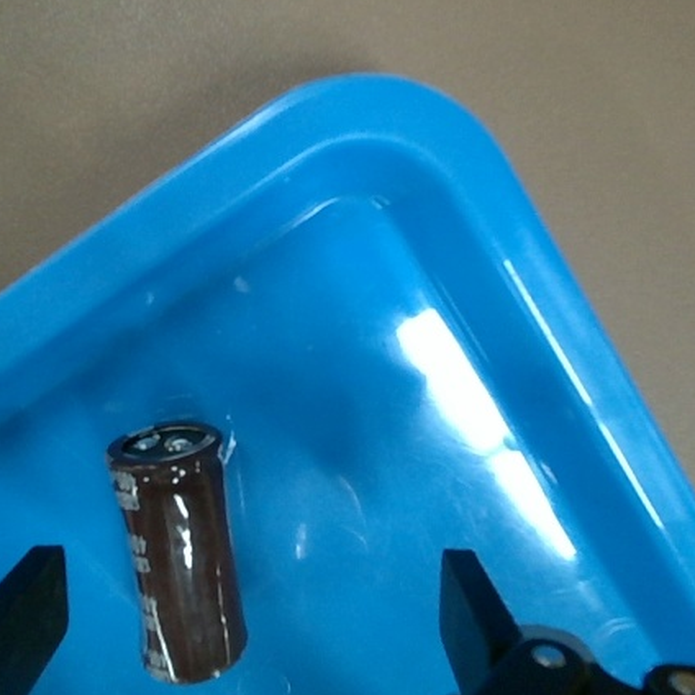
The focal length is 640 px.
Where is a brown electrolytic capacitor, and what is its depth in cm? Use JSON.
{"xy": [176, 553], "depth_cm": 15.3}
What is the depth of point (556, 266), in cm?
14.0
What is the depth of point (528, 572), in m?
0.189
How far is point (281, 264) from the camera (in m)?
0.168
